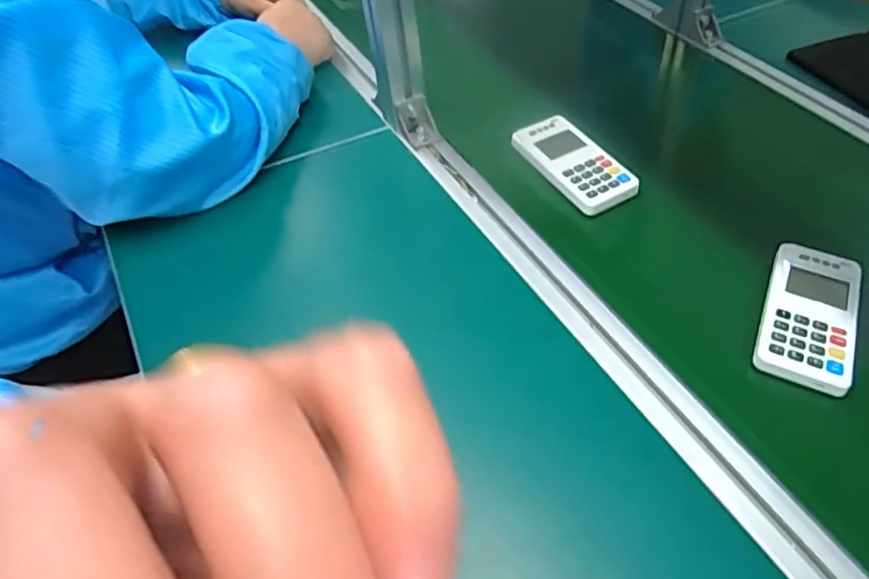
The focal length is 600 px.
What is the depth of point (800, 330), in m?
0.494
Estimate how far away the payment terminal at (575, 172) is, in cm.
63.1
